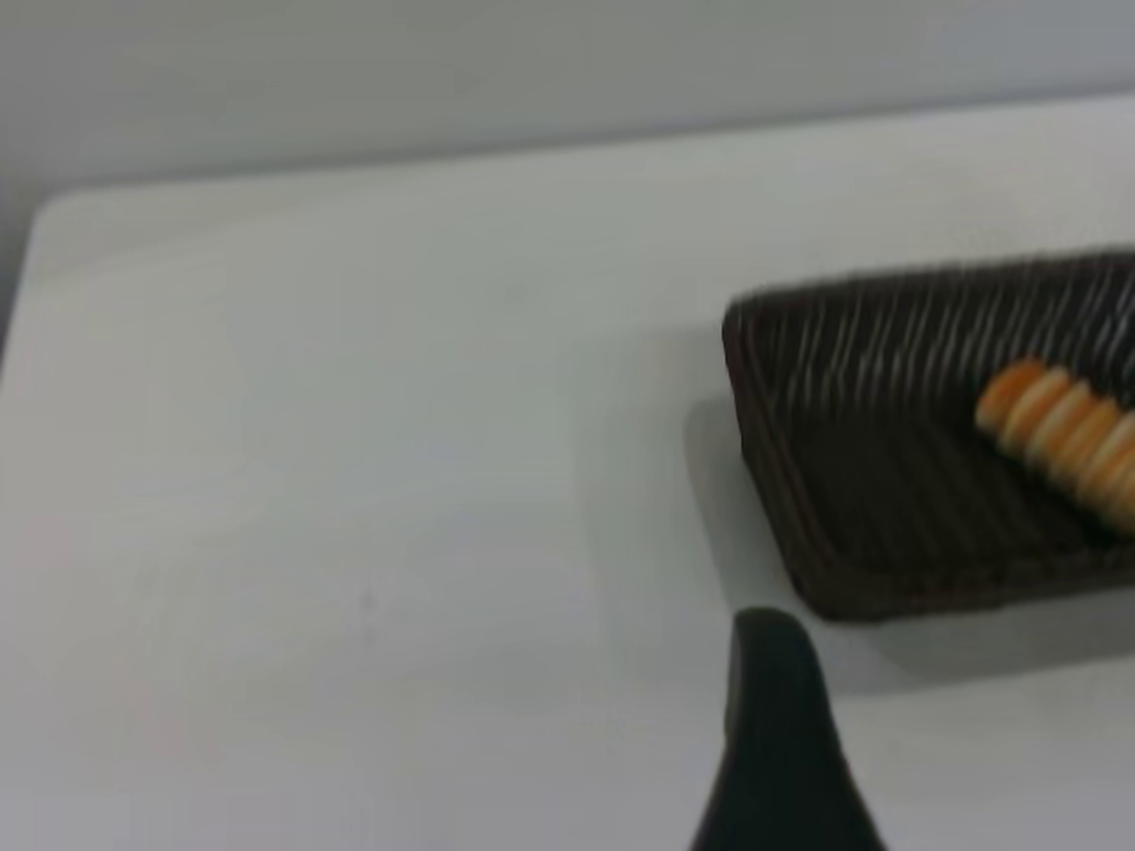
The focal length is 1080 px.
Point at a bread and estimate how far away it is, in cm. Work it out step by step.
Location: (1064, 435)
Endpoints: (1046, 481), (1104, 396)
Size in the image = √((1104 − 1046)² + (481 − 396)²) = 103 px
Physical size ≈ 5.7 cm
Distance = focal length × physical size / size in the image = 1080 × 5.7 / 103 = 59.8 cm
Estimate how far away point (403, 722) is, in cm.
54.4
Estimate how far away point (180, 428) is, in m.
0.66
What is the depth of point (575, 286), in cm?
73.4
